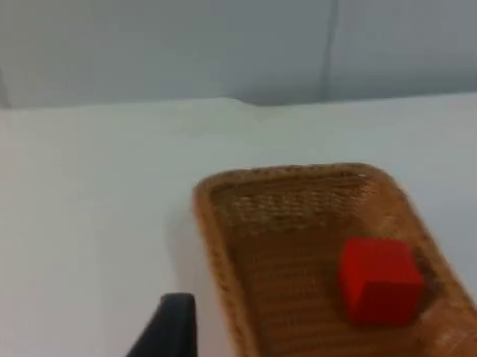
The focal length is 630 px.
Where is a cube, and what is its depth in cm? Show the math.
Pixel: (382, 284)
Endpoints: (339, 279), (423, 284)
Span in the image = √((423 − 339)² + (284 − 279)²) = 84 px
Physical span ≈ 6.8 cm
Depth = focal length × physical span ÷ span in the image = 630 × 6.8 ÷ 84 = 51.0 cm
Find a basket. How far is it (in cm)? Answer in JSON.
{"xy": [277, 225], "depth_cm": 60.7}
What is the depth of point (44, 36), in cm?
73.5
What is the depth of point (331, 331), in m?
0.52
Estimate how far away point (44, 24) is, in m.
0.73
